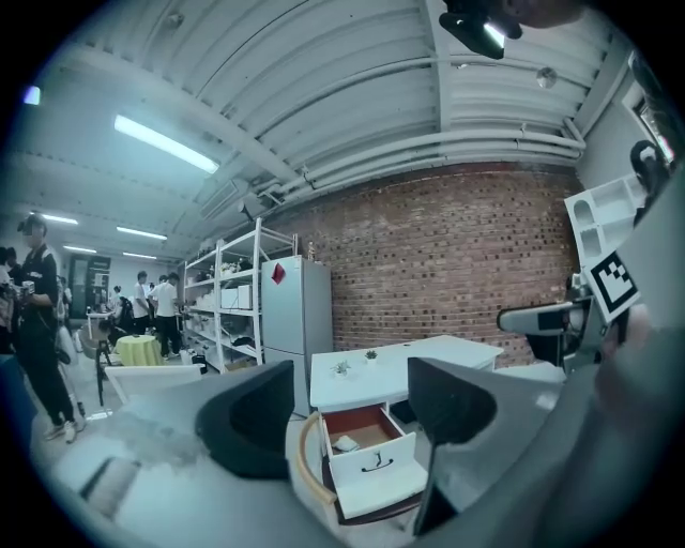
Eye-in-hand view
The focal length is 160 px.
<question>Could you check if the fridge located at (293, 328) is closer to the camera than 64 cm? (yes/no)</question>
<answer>no</answer>
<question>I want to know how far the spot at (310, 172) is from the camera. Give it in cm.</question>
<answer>152.9</answer>
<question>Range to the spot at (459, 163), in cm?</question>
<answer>128.6</answer>
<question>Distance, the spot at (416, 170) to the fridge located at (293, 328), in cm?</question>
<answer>199.4</answer>
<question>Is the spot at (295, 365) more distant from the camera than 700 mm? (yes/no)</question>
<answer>yes</answer>
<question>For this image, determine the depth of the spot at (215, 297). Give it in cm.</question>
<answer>175.0</answer>
